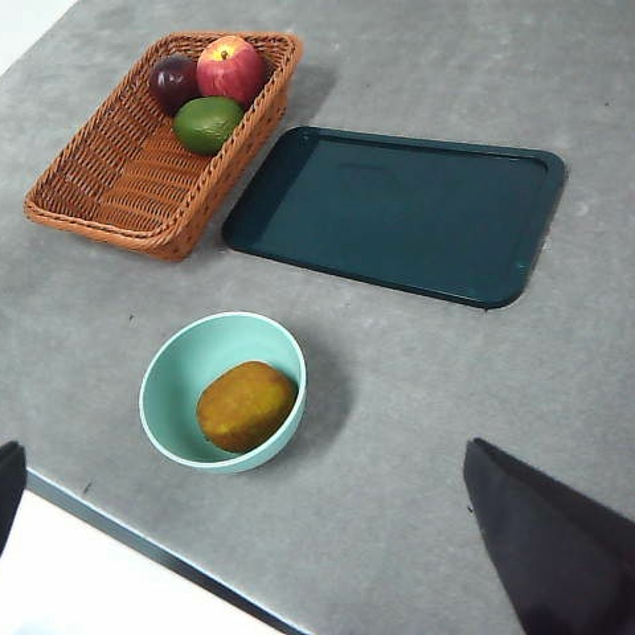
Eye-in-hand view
Would a gripper starting at the left edge of the image have less or more risk of hitting the green fruit @ (205,119) than one at the right edge?
more
Would the NumPy slice img[:, :img.shape[1] // 2] include the green fruit @ (205,119)?
yes
